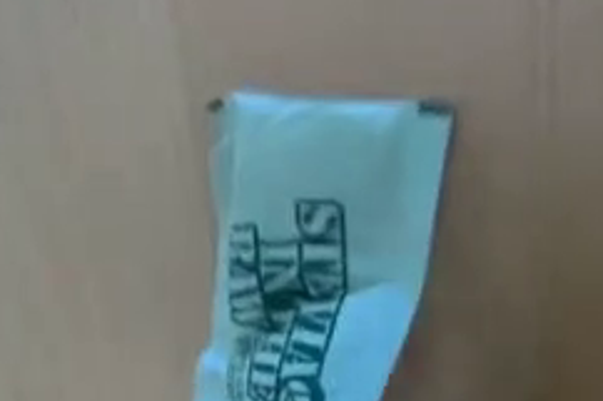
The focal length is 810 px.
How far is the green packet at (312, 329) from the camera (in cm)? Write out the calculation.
True size ≈ 2.7 cm
Edges: (213, 320), (404, 338)
Size in pixels = √((404 - 213)² + (338 - 320)²) = 192 px
Distance from the camera = focal length × true size / size in pixels = 810 × 2.7 / 192 = 11.4 cm
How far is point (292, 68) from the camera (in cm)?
10.5
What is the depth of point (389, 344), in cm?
10.6
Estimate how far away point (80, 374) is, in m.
0.140
